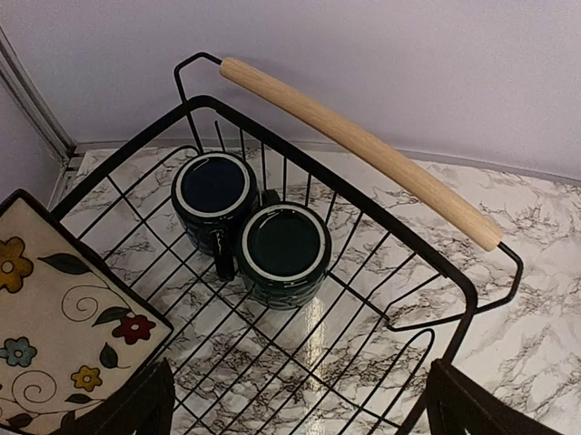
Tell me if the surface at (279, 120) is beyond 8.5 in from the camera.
Yes.

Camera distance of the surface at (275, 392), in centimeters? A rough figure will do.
29 cm.

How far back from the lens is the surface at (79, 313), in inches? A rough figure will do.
9 in.

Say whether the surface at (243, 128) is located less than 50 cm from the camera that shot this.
Yes.

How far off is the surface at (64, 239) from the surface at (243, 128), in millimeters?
177 mm.

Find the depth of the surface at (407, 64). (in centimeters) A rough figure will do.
32 cm.

